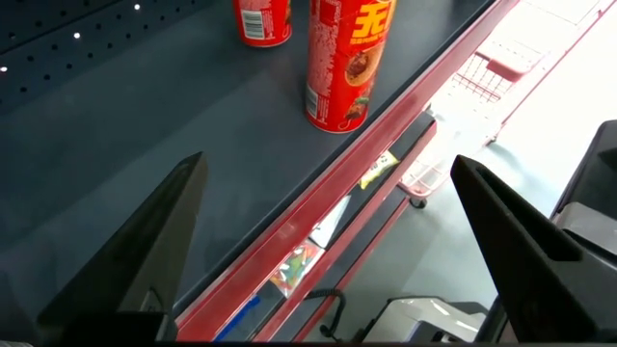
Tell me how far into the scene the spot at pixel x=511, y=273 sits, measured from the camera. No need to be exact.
9 centimeters.

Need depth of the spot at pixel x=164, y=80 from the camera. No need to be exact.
37 centimeters.

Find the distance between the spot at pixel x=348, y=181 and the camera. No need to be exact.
34 centimeters.

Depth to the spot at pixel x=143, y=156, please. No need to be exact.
31 centimeters.

